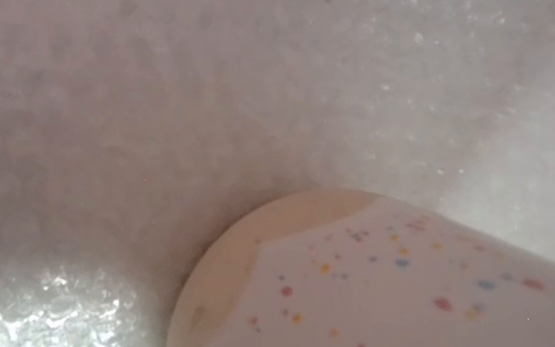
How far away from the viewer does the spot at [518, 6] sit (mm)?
approximately 191 mm

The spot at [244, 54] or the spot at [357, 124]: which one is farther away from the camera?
the spot at [357, 124]

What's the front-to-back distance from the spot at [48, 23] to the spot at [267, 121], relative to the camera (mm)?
approximately 42 mm

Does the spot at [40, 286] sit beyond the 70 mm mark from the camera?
yep

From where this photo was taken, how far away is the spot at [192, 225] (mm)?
approximately 134 mm

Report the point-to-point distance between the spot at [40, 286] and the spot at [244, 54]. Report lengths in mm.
approximately 78 mm

